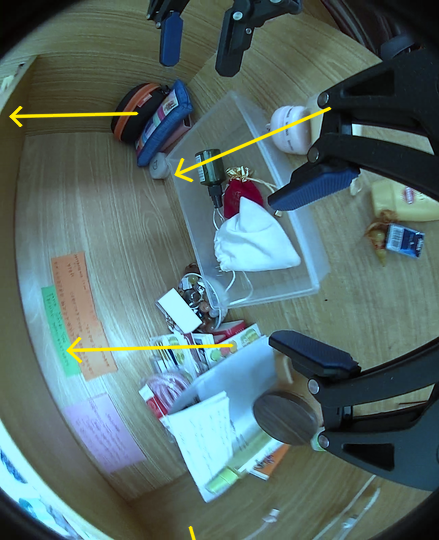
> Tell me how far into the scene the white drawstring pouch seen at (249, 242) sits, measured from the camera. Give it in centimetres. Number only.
25
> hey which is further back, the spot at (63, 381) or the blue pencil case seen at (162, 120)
blue pencil case seen at (162, 120)
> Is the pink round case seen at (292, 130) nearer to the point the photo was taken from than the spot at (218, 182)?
yes
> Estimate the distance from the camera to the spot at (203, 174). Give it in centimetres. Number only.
29
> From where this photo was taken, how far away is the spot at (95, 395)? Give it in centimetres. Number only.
24
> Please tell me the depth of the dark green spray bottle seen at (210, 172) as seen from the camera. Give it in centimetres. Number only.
29
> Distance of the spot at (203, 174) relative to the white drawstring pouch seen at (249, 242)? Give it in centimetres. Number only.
13
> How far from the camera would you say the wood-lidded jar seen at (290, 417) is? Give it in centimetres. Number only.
17
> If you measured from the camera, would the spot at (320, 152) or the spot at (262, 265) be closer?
spot at (320, 152)
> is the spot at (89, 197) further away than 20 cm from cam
yes
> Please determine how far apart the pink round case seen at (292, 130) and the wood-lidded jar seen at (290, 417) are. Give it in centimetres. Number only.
31
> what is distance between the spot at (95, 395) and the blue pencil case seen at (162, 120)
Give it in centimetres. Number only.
50
